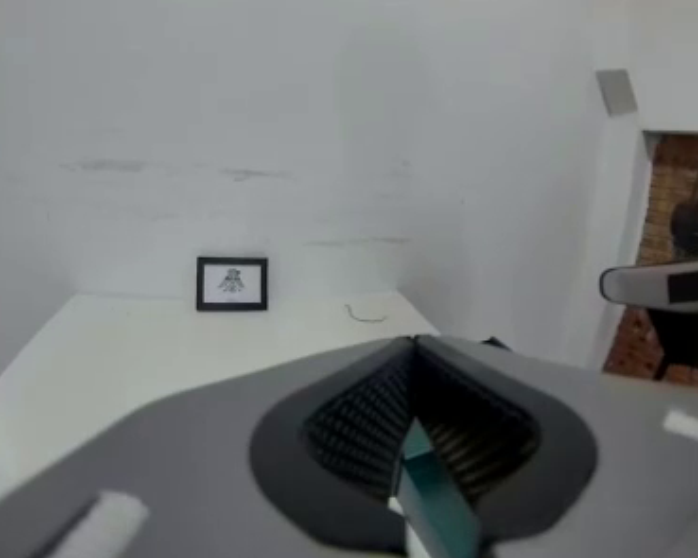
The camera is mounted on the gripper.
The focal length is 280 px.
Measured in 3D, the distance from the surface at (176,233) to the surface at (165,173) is 4.9 in.
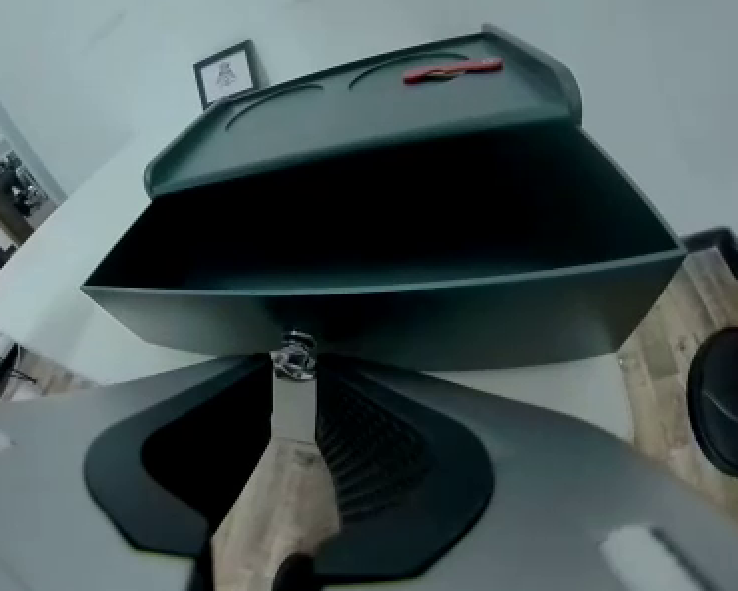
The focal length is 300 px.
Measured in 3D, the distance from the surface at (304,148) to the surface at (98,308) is 9.1 in.
